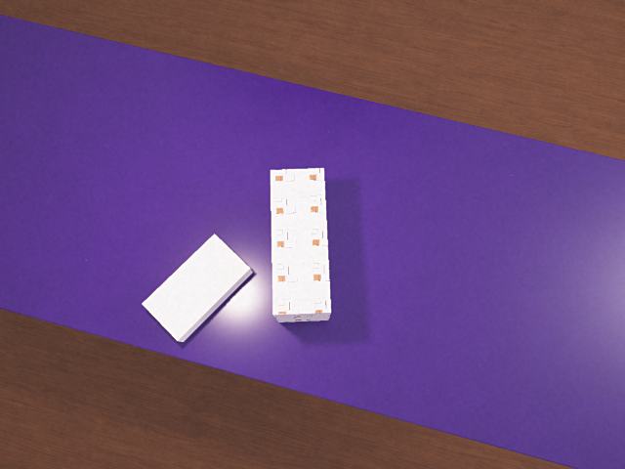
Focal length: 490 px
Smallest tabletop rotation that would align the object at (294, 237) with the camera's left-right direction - 88 deg
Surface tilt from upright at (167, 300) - 90 deg
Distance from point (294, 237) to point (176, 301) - 25 cm
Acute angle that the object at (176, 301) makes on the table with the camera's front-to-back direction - 44 deg
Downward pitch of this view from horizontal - 75 deg
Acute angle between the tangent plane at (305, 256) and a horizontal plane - 0 deg
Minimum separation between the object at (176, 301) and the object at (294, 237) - 5 cm
